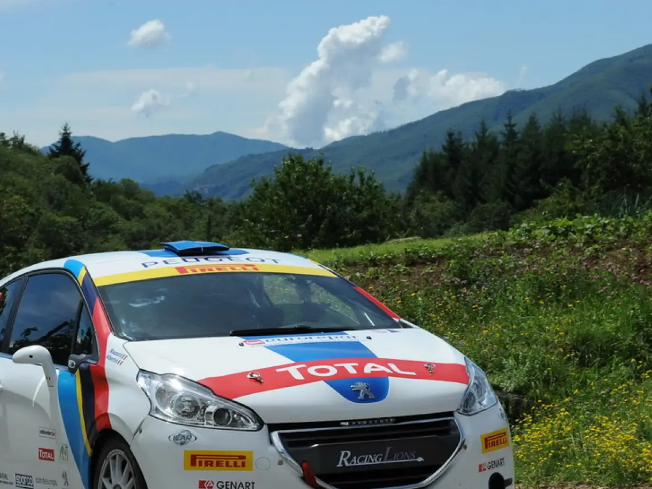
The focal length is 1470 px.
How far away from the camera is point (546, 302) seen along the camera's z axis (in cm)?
1912

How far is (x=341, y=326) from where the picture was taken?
27.6 ft

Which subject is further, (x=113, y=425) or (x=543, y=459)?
(x=543, y=459)

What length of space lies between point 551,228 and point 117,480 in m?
18.0

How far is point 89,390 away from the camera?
25.8 feet

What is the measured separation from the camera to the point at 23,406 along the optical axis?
8.61 meters

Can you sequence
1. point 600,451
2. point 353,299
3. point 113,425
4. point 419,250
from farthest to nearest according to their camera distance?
1. point 419,250
2. point 600,451
3. point 353,299
4. point 113,425

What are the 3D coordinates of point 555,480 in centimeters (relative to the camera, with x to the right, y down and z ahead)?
(187, 192, 1185)

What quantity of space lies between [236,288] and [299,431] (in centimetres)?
168

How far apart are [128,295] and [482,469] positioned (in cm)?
230

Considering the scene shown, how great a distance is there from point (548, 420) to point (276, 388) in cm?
735

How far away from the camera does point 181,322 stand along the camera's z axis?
8.20 meters

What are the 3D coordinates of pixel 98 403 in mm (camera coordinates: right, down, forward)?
(-1201, 840, 7704)

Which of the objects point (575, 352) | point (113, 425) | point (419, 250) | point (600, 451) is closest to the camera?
point (113, 425)

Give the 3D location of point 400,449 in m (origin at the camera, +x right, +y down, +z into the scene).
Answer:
(0.37, 1.02, 7.29)

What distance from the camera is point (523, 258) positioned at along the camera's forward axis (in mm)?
22280

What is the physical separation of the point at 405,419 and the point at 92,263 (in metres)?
2.52

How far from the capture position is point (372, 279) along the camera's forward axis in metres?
24.2

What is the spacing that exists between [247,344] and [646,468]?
462cm

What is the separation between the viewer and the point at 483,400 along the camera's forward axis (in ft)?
25.5

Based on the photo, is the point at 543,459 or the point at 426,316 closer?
the point at 543,459

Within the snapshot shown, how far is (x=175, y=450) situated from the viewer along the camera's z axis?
7120mm

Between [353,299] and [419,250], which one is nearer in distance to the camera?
[353,299]
